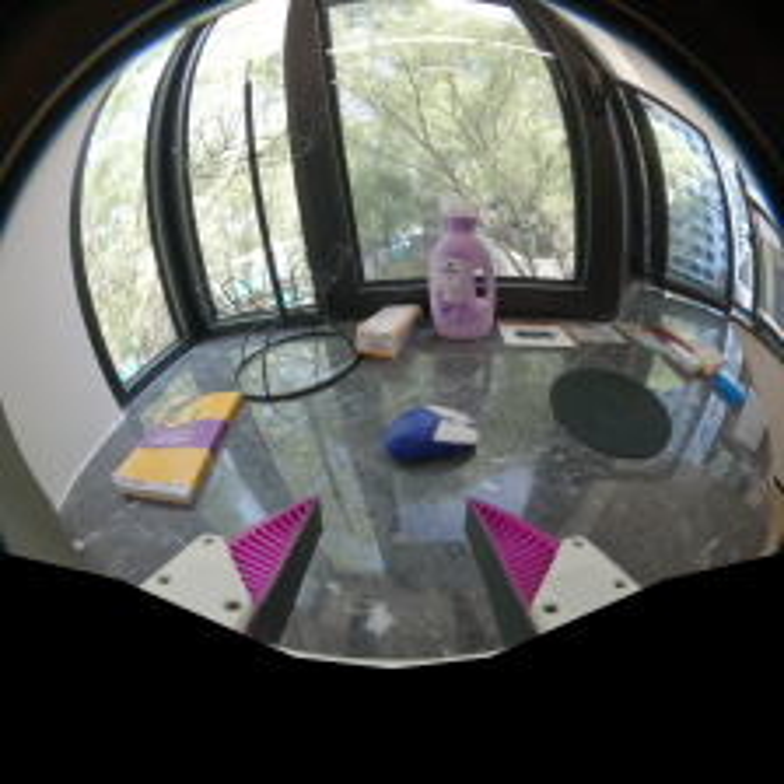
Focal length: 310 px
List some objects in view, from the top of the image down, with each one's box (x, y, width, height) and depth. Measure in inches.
- purple detergent bottle: [430, 196, 67, 144]; 22.0 in
- black wire stand: [234, 245, 126, 157]; 28.5 in
- white and orange box: [357, 304, 63, 56]; 20.8 in
- white card: [497, 322, 81, 24]; 23.1 in
- black round mat: [550, 368, 122, 90]; 14.1 in
- yellow and purple book: [112, 392, 130, 112]; 13.3 in
- blue and white mouse: [385, 406, 95, 56]; 12.8 in

